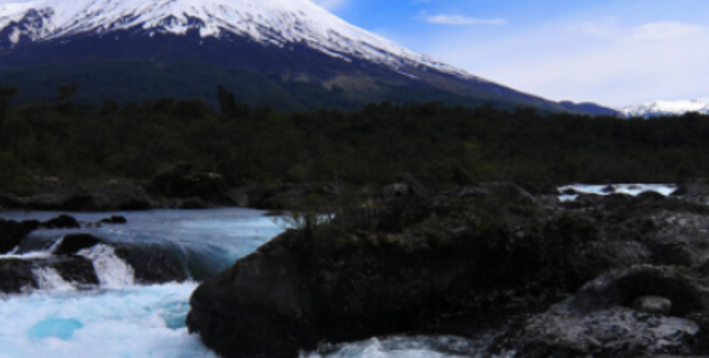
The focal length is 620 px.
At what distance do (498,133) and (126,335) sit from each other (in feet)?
189

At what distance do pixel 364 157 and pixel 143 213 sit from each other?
24.0m

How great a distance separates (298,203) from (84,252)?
7.26m

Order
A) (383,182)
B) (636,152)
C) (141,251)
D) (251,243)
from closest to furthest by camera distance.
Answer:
(141,251) < (251,243) < (383,182) < (636,152)

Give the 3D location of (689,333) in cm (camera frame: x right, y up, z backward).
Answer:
(347, -162, -662)

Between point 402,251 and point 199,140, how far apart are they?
45903 mm

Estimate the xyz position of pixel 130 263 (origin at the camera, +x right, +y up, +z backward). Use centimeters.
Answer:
(-527, -199, -1412)

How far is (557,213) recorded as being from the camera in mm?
12612

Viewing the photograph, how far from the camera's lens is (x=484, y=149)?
181 ft

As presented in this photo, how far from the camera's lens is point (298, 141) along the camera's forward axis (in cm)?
5441

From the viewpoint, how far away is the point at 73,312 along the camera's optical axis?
33.7 ft

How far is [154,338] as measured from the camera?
8.92 m

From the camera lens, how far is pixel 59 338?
28.7 feet

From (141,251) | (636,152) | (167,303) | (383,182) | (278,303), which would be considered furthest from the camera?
(636,152)

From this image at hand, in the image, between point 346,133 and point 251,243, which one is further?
point 346,133

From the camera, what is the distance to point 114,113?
6094 cm

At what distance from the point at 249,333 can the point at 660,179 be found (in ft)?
165

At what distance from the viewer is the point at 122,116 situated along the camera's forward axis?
5670 cm

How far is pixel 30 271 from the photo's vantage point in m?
12.3

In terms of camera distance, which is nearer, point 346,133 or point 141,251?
point 141,251

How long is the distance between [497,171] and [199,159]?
23.7m

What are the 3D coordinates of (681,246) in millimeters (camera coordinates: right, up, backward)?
(6423, -1356, -12646)

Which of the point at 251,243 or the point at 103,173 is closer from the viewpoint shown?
the point at 251,243
